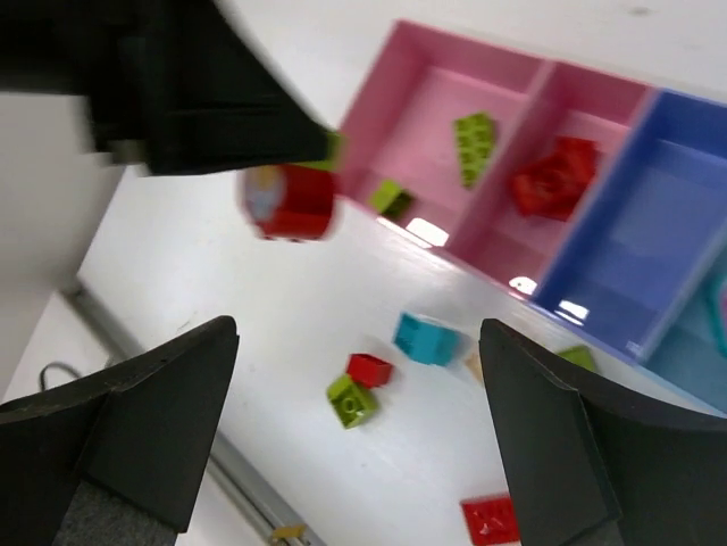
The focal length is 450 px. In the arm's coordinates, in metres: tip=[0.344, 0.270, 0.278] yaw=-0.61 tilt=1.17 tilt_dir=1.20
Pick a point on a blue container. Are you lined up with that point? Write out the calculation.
Blue container: at (627, 267)
Where the gripper would land, going straight down: (516, 358)
Gap right in the picture ≈ 0.088 m
Gap up in the picture ≈ 0.065 m
Picture right, in the arm's axes = (cos(yaw), sin(yaw)) = (cos(-0.61), sin(-0.61)) = (0.820, -0.573)
Picture up, in the arm's axes = (-sin(yaw), cos(yaw)) = (0.573, 0.820)
Move = gap right · picture right + gap up · picture up = 0.088 · (0.820, -0.573) + 0.065 · (0.573, 0.820) = (0.109, 0.003) m
Target = tip + move = (0.344, 0.270) + (0.109, 0.003) = (0.453, 0.273) m
Length of the move = √(0.109² + 0.003²) = 0.109 m
Lined up (within 0.02 m)? 0.109 ≥ 0.02, so no
